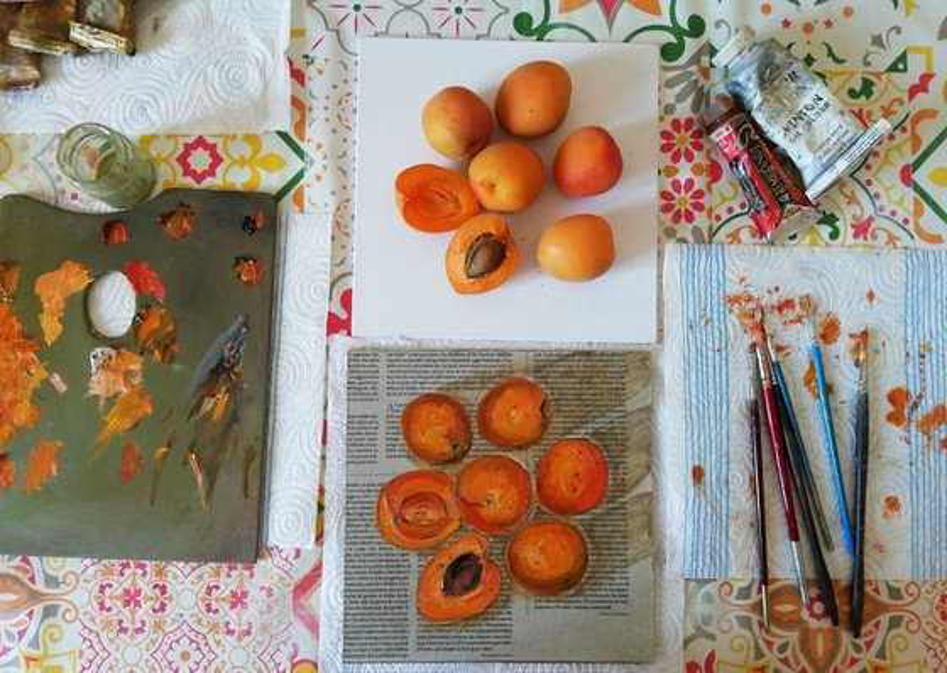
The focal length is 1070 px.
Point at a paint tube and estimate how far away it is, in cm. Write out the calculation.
Pixel: (795, 110)
Opposite edges: (729, 41), (853, 169)
Size in pixels = √((853 - 729)² + (169 - 41)²) = 178 px
Real size ≈ 11.2 cm
Distance = focal length · real size / size in pixels = 1070 · 11.2 / 178 = 67.3 cm
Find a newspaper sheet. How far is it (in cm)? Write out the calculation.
Pixel: (516, 612)
Opposite edges: (327, 562), (648, 467)
Size in pixels = √((648 - 327)² + (562 - 467)²) = 335 px
Real size ≈ 20.8 cm
Distance = focal length · real size / size in pixels = 1070 · 20.8 / 335 = 66.4 cm
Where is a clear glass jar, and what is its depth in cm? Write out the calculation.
Pixel: (105, 164)
Opposite edges: (61, 139), (149, 191)
Size in pixels = √((149 - 61)² + (191 - 139)²) = 102 px
Real size ≈ 6.4 cm
Distance = focal length · real size / size in pixels = 1070 · 6.4 / 102 = 67.1 cm
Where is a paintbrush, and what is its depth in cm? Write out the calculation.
Pixel: (859, 482)
Opposite edges: (856, 634), (863, 330)
Size in pixels = √((863 - 856)² + (634 - 330)²) = 304 px
Real size ≈ 18.9 cm
Distance = focal length · real size / size in pixels = 1070 · 18.9 / 304 = 66.5 cm
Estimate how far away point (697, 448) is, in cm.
66.9
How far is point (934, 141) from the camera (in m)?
0.693
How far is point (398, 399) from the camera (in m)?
0.673
